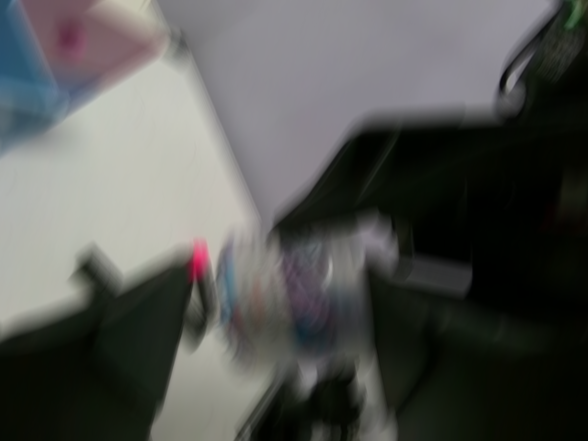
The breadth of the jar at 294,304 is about 5.5cm.
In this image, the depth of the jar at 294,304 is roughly 12.6cm.
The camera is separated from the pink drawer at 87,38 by 28.3cm.
